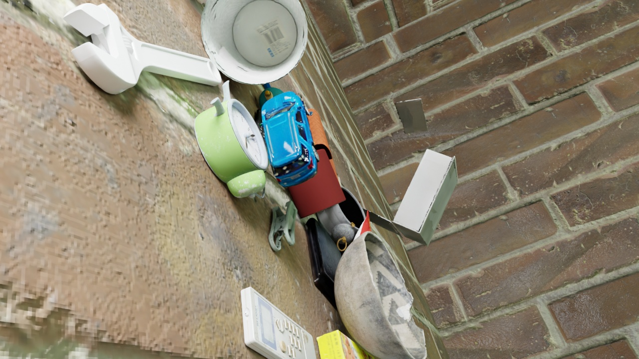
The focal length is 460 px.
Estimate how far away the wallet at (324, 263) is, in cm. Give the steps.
Opposite edges: (319, 221), (333, 306)
Physical size across the view: about 12.7 cm
Size in pixels = sqrt((333 - 319)^2 + (306 - 221)^2) = 86 px
Depth = focal length * physical size / size in pixels = 460 * 12.7 / 86 = 67.9 cm
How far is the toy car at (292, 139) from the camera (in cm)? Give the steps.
Opposite edges: (280, 93), (300, 183)
Physical size across the view: about 10.0 cm
Size in pixels = sqrt((300 - 280)^2 + (183 - 93)^2) = 92 px
Depth = focal length * physical size / size in pixels = 460 * 10.0 / 92 = 50.0 cm
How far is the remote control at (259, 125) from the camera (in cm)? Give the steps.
Opposite edges: (256, 109), (266, 170)
Physical size across the view: about 8.5 cm
Size in pixels = sqrt((266 - 256)^2 + (170 - 109)^2) = 62 px
Depth = focal length * physical size / size in pixels = 460 * 8.5 / 62 = 63.1 cm
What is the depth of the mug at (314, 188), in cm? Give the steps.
Opposite edges: (318, 149), (340, 203)
Physical size across the view: about 8.8 cm
Size in pixels = sqrt((340 - 318)^2 + (203 - 149)^2) = 58 px
Depth = focal length * physical size / size in pixels = 460 * 8.8 / 58 = 69.8 cm
